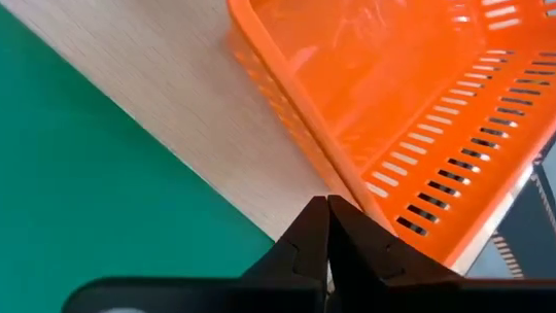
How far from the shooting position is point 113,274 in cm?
15.8

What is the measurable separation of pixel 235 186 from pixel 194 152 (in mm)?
21

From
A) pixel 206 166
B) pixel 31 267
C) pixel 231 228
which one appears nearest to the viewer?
pixel 206 166

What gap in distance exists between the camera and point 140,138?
15.1 centimetres

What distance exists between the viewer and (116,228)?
154 millimetres

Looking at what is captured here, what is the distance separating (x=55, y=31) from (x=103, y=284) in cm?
8.5

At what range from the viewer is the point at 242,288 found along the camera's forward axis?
0.035m

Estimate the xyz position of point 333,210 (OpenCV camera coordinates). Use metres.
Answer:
(0.015, 0.015, 0.092)

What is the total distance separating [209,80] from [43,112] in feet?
0.233

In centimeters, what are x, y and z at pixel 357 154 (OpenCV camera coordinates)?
(4.4, -0.1, 18.4)

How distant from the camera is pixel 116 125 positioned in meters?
0.145

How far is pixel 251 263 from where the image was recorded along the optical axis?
192 mm

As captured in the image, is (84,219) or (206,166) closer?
(206,166)

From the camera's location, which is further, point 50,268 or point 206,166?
point 50,268

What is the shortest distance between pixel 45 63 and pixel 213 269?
4.81 inches

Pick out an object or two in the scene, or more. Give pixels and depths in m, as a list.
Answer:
- orange basket (415, 78): 0.196 m

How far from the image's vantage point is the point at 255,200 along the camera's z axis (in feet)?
0.435

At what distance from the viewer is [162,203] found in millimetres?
162
